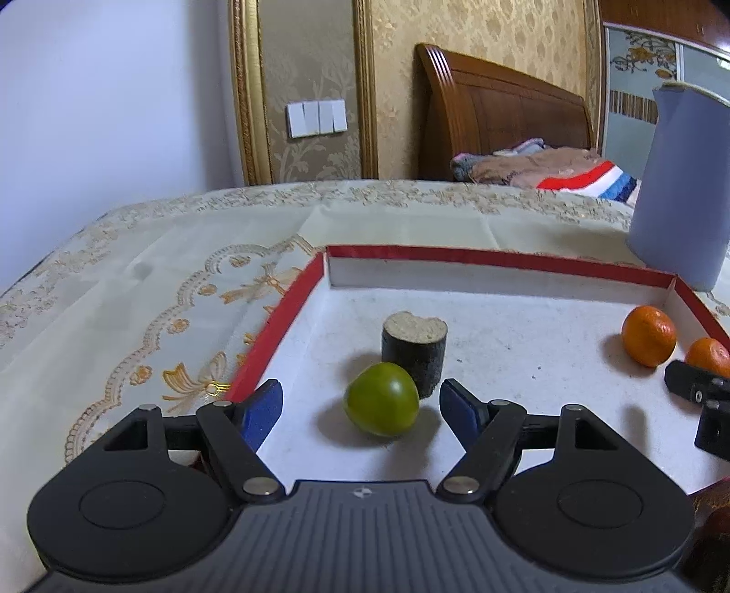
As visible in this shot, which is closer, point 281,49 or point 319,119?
point 281,49

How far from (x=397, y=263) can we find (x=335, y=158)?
74.8cm

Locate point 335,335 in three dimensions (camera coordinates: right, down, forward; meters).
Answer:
(-0.017, 0.021, 0.217)

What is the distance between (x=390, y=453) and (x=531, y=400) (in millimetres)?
83

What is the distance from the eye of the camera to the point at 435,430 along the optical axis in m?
0.156

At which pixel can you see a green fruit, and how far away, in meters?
[381, 405], 0.141 meters

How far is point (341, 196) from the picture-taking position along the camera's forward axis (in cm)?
46.1

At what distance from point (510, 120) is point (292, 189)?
1183mm

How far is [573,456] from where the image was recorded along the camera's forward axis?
62 millimetres

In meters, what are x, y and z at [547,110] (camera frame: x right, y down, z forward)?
(0.983, -1.015, 1.396)

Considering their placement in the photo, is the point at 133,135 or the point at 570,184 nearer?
the point at 133,135

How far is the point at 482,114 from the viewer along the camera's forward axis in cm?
108.0

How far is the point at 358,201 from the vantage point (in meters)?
0.439

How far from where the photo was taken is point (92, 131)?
51.5 centimetres

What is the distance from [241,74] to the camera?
0.614 metres

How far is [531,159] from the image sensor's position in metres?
1.064

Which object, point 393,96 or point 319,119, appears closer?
point 319,119

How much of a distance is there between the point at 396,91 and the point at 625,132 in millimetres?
2933

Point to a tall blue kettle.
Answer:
(685, 182)

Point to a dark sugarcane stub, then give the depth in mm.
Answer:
(414, 352), 163 mm
